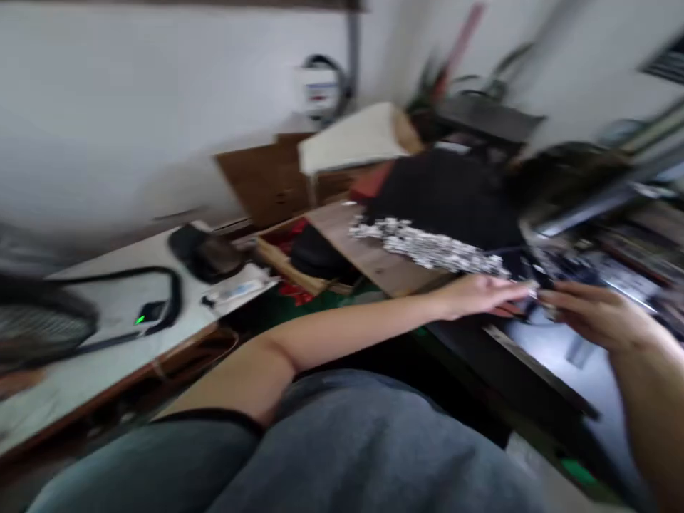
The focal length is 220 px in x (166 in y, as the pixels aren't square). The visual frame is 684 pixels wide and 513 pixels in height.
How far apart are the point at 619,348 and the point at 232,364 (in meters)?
0.416

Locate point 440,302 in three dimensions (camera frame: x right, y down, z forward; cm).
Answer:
(11.8, 7.2, 25.0)

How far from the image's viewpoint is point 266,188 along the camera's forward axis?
101.3 cm

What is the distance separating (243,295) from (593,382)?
0.832m

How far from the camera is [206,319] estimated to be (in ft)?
2.413

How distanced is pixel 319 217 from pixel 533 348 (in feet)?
1.480

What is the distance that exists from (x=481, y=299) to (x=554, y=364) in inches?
8.22

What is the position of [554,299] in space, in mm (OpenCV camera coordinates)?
(274, 74, 255)

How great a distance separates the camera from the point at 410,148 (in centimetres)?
69.6

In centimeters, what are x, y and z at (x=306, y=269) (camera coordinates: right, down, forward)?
(-10.4, 5.1, 70.7)

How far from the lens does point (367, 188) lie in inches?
16.48

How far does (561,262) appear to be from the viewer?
383 millimetres

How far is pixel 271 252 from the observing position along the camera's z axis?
29.62 inches

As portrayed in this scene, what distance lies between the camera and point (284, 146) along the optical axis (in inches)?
35.06

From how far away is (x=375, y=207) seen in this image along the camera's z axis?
388 millimetres

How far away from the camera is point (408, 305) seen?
0.255 m

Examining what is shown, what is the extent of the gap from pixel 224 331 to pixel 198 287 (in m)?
0.230
